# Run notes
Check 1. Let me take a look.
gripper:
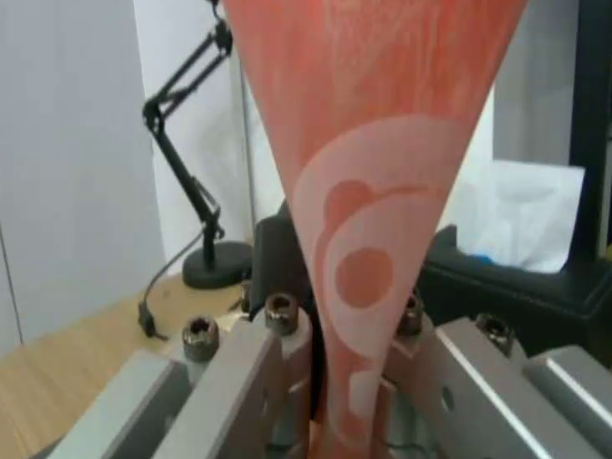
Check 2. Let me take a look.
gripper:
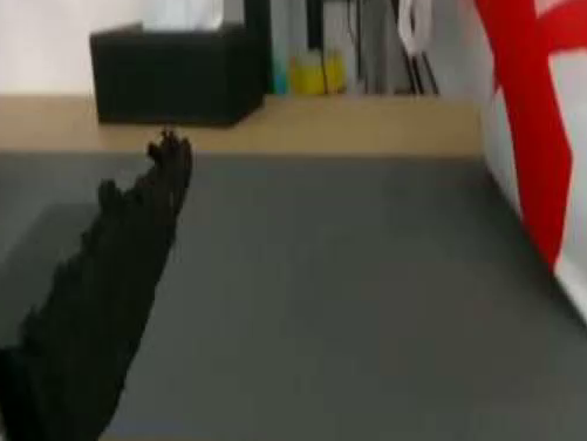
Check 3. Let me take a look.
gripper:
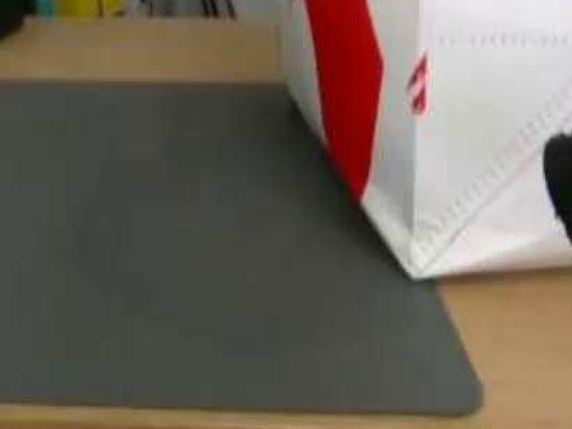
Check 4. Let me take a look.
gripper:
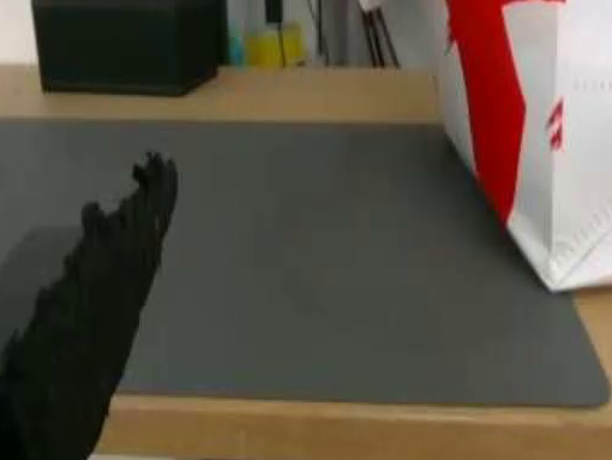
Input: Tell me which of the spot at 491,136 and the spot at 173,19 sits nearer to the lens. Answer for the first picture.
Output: The spot at 491,136.
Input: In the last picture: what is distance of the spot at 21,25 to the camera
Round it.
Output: Approximately 0.95 m.
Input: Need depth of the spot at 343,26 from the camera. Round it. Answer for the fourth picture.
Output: Approximately 2.67 m.
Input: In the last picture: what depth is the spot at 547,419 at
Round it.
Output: Approximately 0.27 m.
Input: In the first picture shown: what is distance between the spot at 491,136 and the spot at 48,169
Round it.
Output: Approximately 0.97 m.
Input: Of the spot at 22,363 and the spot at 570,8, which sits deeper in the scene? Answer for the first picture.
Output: The spot at 570,8.
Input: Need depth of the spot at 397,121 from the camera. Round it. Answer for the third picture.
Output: Approximately 0.35 m.
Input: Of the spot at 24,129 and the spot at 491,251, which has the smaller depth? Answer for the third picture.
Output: The spot at 491,251.
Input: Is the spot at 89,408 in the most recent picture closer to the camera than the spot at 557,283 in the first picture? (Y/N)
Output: Y.
